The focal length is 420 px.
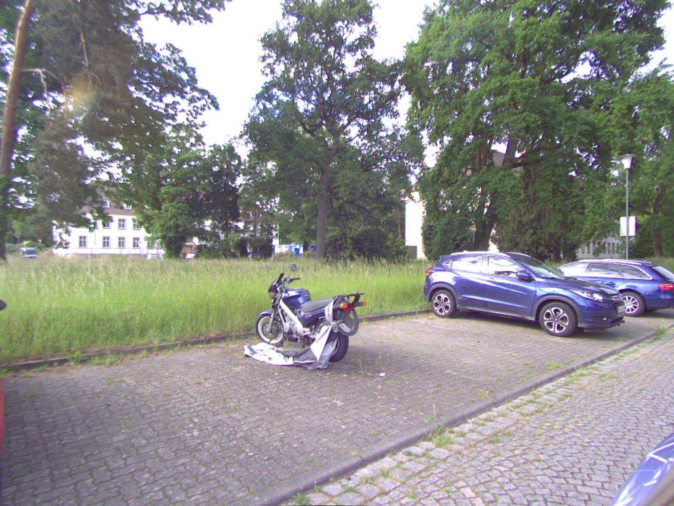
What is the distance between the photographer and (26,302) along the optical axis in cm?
653

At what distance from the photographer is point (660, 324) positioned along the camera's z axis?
9831mm

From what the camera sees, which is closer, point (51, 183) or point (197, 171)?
point (51, 183)

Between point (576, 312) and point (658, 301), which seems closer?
point (576, 312)

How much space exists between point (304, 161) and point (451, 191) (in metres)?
13.6

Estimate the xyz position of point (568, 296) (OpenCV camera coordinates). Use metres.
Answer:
(4.45, 0.80, 8.18)

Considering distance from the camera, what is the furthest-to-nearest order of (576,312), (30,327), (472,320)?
(472,320), (576,312), (30,327)

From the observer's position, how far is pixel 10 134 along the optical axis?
19.1 metres

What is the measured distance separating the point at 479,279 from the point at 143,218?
47.0m

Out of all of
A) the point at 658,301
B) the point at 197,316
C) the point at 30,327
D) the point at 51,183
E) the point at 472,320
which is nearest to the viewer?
the point at 30,327

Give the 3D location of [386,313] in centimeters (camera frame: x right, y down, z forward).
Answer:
(117, 137, 998)

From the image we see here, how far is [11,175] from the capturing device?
69.0 ft

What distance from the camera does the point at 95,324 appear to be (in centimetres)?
639

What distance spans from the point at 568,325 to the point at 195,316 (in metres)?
7.03

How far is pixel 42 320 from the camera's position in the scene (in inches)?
245

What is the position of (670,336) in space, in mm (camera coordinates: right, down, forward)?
(6566, 1581, 8427)

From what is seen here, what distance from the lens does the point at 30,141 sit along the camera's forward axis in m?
16.9

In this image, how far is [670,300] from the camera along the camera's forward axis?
35.4ft

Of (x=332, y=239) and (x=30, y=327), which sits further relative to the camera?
(x=332, y=239)

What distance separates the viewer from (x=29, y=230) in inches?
663

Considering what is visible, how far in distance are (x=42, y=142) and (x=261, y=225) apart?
31717 millimetres

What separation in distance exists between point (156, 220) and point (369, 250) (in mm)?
24638

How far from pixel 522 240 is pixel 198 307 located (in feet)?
146
